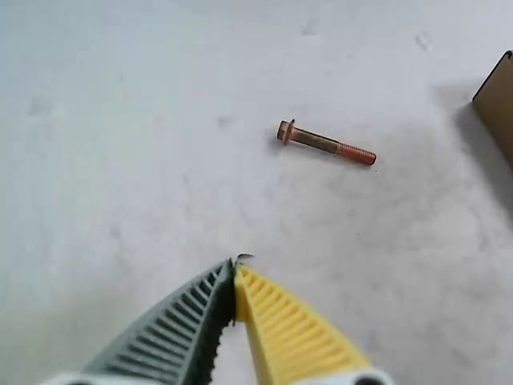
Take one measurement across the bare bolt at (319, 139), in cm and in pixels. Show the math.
Actual size: about 7.1 cm
Endpoints: (278, 128), (376, 155)
Size in pixels = sqrt((376 - 278)^2 + (155 - 128)^2) = 102 px
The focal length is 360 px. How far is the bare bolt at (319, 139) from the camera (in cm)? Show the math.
Distance from the camera = focal length * actual size / size in pixels = 360 * 7.1 / 102 = 25.1 cm
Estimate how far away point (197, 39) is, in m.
0.322
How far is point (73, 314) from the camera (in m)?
0.195
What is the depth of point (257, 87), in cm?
29.2
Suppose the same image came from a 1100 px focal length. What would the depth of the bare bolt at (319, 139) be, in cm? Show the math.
Distance from the camera = focal length * actual size / size in pixels = 1100 * 7.1 / 102 = 76.6 cm
